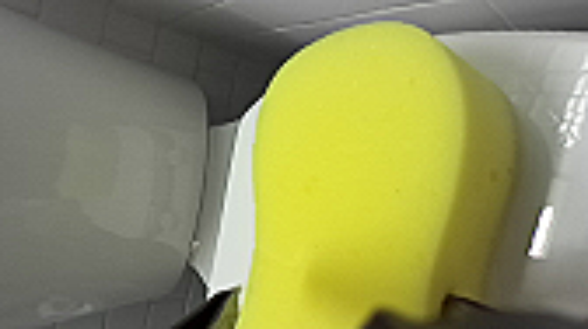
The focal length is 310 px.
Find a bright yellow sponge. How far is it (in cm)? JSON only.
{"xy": [383, 166], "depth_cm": 11.7}
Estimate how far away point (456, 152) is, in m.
0.100
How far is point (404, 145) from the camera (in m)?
0.112
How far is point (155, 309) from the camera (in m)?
0.642
